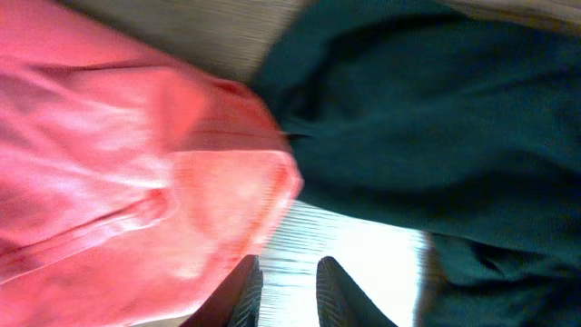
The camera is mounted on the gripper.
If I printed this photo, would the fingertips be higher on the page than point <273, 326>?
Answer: Yes.
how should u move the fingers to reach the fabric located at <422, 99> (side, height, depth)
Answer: 0.068 m right, 0.039 m up and 0.078 m forward, gripper frame.
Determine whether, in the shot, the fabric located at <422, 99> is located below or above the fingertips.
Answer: The fabric located at <422, 99> appears above the fingertips in the shot.
